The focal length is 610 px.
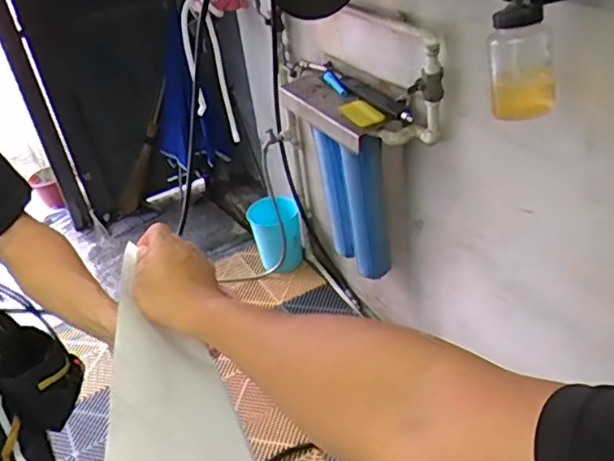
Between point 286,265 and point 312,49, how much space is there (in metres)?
0.766

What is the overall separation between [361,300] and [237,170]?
1.162m

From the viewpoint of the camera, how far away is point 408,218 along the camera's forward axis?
155.5cm

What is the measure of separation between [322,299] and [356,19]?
90.3 cm

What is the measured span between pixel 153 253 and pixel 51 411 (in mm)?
568

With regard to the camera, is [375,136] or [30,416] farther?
[375,136]

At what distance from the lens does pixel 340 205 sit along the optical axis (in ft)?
5.742

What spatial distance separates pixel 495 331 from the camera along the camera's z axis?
4.674 ft

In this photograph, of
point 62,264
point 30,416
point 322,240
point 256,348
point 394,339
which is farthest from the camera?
point 322,240

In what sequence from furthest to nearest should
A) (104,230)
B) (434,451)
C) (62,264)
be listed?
(104,230) > (62,264) > (434,451)

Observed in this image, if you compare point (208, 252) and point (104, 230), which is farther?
point (104, 230)

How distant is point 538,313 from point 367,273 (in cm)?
55.2

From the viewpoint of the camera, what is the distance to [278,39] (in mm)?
1902

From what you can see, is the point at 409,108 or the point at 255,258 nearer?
the point at 409,108

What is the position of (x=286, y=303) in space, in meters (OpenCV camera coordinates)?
(-0.070, 0.247, 2.069)

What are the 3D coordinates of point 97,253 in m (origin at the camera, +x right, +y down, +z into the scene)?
(-0.920, 0.101, 2.668)

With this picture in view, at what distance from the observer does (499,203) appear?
1314mm

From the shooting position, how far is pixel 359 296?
2.009 meters

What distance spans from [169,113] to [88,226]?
64.2cm

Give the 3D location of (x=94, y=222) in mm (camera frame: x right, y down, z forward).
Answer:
(-980, -36, 2809)

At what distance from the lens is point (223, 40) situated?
7.587 feet

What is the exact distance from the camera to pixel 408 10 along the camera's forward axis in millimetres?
1439

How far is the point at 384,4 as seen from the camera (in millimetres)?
1500
